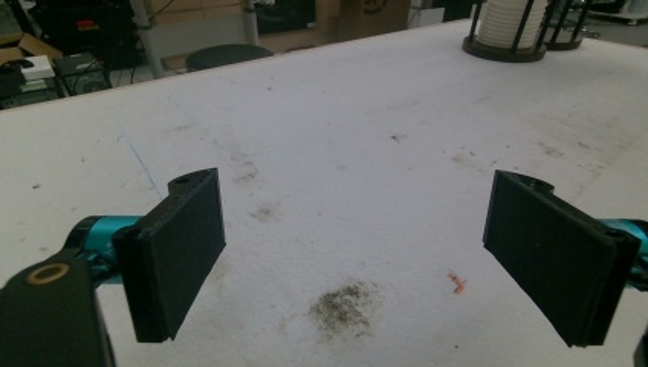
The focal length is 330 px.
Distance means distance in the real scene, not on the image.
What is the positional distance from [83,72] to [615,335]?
5.481ft

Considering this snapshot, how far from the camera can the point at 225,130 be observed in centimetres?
27.3

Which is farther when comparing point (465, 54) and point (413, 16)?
point (413, 16)

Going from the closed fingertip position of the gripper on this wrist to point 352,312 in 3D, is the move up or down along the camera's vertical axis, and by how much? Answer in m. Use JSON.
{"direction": "down", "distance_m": 0.047}

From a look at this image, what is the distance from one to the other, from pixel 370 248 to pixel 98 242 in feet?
0.401

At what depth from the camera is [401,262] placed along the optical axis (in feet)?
0.532

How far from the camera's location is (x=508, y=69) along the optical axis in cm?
40.4

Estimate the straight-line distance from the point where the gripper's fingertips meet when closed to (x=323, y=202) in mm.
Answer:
86

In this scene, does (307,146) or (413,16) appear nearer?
(307,146)

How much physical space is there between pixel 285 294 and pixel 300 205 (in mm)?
62

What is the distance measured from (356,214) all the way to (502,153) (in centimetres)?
13.2

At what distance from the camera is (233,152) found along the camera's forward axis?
0.807 feet

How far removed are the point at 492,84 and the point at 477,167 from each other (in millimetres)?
183

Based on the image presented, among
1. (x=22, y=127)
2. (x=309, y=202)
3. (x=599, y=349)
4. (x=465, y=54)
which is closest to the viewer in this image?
(x=599, y=349)

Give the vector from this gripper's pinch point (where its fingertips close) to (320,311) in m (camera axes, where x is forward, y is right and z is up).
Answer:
(0.027, -0.011, -0.047)

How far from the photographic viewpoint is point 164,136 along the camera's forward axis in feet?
0.867

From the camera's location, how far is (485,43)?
0.447 m

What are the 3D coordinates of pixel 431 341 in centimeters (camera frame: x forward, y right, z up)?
(13.0, 4.2, -6.2)

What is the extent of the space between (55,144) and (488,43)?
1.621ft

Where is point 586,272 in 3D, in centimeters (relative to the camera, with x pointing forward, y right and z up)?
(6.6, 5.2, -1.8)

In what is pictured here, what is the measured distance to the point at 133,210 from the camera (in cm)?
19.2

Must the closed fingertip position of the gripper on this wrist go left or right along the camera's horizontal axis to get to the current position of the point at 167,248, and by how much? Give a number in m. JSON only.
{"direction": "left", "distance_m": 0.043}

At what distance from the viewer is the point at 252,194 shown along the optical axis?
205 mm

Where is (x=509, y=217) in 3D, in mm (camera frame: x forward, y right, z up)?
(93, 52, -10)

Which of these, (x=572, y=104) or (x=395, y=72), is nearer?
(x=572, y=104)

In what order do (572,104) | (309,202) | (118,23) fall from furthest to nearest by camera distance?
(118,23) > (572,104) > (309,202)

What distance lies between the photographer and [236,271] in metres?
0.157
